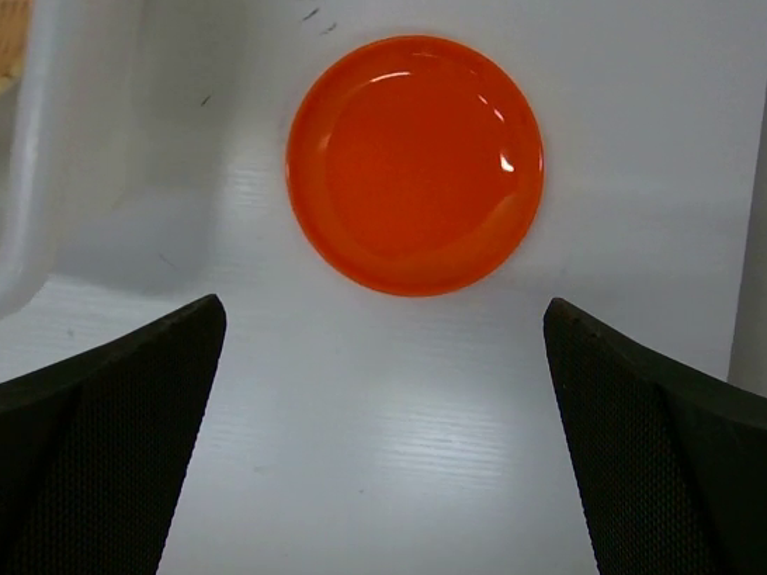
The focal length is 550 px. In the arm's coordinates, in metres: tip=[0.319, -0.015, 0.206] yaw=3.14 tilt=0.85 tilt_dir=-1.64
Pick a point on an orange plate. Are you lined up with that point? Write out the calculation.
Orange plate: at (415, 165)
Spot straight below the gripper: (373, 261)
Gap right in the picture ≈ 0.025 m
Gap up in the picture ≈ 0.059 m
Picture right, in the arm's axes = (cos(yaw), sin(yaw)) = (cos(3.14), sin(3.14)) = (-1.000, 0.002)
Picture up, in the arm's axes = (-sin(yaw), cos(yaw)) = (-0.002, -1.000)
Move = gap right · picture right + gap up · picture up = 0.025 · (-1.000, 0.002) + 0.059 · (-0.002, -1.000) = (-0.025, -0.059) m
New position = tip + move = (0.319, -0.015) + (-0.025, -0.059) = (0.294, -0.074) m
Length of the move = √((-0.025)² + (-0.059)²) = 0.064 m
Lined up (within 0.02 m)? 0.064 ≥ 0.02, so no
